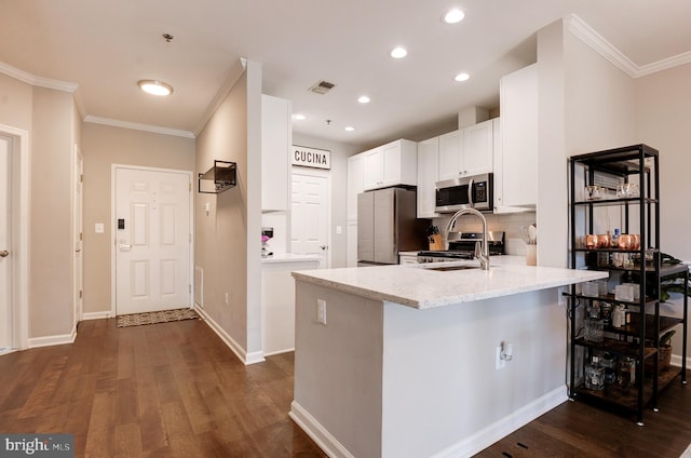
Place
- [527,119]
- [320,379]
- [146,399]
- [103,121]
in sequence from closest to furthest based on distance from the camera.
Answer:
[320,379], [146,399], [527,119], [103,121]

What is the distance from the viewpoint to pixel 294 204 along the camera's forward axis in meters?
5.25

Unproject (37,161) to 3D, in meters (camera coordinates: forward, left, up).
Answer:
(3.44, 2.99, 0.65)

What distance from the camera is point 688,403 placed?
232cm

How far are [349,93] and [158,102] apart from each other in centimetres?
213

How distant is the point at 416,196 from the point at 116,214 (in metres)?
4.02

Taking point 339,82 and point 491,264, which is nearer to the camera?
point 491,264

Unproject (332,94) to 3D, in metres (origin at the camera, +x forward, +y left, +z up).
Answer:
(3.79, 0.14, 1.44)

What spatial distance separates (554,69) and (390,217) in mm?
2640

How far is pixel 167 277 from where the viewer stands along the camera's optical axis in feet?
16.4

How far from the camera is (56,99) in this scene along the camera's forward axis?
3.51 metres

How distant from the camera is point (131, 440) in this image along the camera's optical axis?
1.90 metres

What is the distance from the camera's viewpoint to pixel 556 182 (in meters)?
2.42

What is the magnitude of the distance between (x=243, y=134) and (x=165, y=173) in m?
2.45

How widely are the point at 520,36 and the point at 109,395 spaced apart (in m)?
3.86

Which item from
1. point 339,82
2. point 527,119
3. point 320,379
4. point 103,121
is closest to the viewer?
point 320,379

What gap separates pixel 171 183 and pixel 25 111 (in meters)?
1.83

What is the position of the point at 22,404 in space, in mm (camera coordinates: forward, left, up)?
(2264, 2064, -1120)

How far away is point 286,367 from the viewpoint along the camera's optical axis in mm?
2920

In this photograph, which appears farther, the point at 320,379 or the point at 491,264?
the point at 491,264

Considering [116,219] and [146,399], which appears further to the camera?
[116,219]

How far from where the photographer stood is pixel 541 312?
7.32ft

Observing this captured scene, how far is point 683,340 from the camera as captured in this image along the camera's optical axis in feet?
8.45
